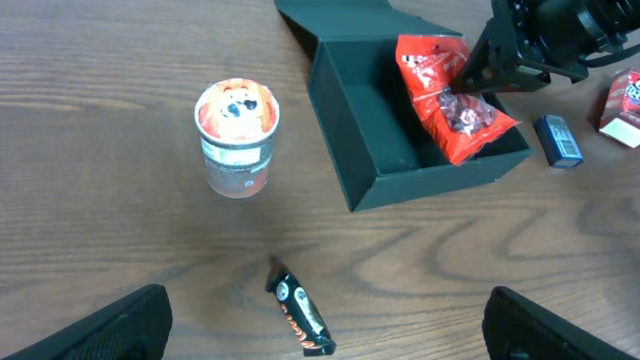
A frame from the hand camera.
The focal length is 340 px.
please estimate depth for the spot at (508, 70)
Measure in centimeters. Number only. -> 27.0
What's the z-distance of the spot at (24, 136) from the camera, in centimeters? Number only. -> 34.2
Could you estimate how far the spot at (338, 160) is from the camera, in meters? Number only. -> 0.391
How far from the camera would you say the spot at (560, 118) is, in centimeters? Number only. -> 49.7
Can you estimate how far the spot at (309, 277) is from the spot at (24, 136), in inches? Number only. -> 12.4
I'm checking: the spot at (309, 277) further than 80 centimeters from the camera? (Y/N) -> N
